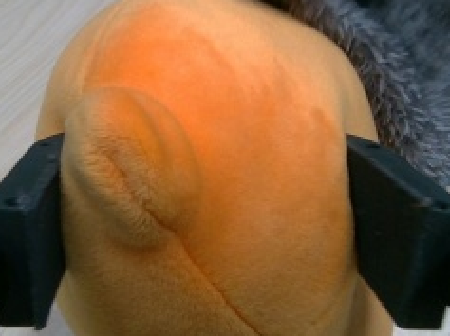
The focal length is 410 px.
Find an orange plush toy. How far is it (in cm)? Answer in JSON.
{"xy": [204, 101], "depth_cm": 7.6}
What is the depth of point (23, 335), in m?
0.16
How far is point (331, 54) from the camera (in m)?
0.10
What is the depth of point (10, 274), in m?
0.07
